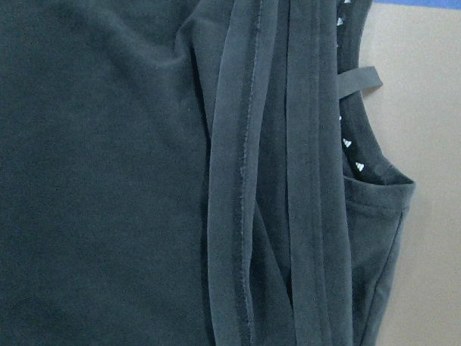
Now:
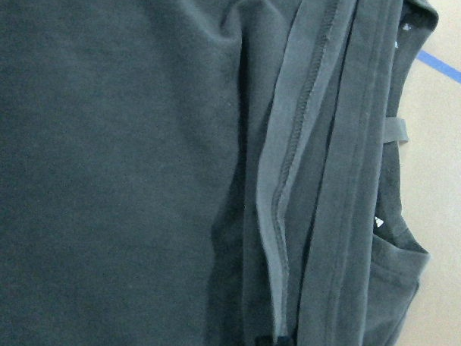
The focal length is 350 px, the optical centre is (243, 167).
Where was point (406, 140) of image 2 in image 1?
[380, 84]
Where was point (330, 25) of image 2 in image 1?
[260, 11]
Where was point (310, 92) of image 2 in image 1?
[253, 76]
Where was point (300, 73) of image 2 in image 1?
[242, 62]
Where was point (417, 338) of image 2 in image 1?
[428, 263]
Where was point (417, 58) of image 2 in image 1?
[378, 1]
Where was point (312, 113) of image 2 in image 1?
[259, 92]
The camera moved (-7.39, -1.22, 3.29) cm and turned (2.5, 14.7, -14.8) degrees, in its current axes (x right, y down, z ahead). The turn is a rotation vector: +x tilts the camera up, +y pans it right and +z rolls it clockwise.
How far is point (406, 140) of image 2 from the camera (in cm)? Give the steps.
Same point in image 1: (380, 84)
Lens distortion: small
With the camera's turn undone = (380, 84) rotated by (-2.5, -14.7, 14.8) degrees = (297, 129)
Disparity in x = 297 − 406 = -109 px
Pixels from centre = 297 − 243 = 54 px
Depth = (focal length × move right − pixels from centre × move ahead) / disparity = (350 × (-7.39) − 54 × 3.29) / (-109) = (-2586.5 − 177.66) / (-109) = -2764.16 / (-109) = 25.4 cm
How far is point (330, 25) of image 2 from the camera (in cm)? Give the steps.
Same point in image 1: (260, 11)
Lens distortion: small
With the camera's turn undone = (260, 11) rotated by (-2.5, -14.7, 14.8) degrees = (208, 26)
Disparity in x = 208 − 330 = -122 px
Pixels from centre = 208 − 243 = -35 px
Depth = (focal length × move right − pixels from centre × move ahead) / disparity = (350 × (-7.39) − (-35) × 3.29) / (-122) = (-2586.5 − (-115.15)) / (-122) = -2471.35 / (-122) = 20.3 cm
